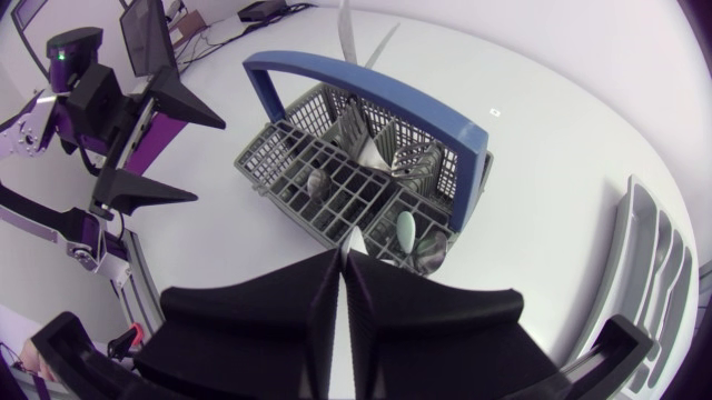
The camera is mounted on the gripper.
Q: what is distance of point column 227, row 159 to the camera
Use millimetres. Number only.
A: 436
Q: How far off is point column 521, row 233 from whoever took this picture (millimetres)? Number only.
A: 265
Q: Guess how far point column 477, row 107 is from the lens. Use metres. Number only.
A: 0.379
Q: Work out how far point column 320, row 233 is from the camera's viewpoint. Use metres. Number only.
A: 0.193
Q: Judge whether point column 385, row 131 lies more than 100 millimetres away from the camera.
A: Yes
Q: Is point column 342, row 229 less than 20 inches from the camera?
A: Yes
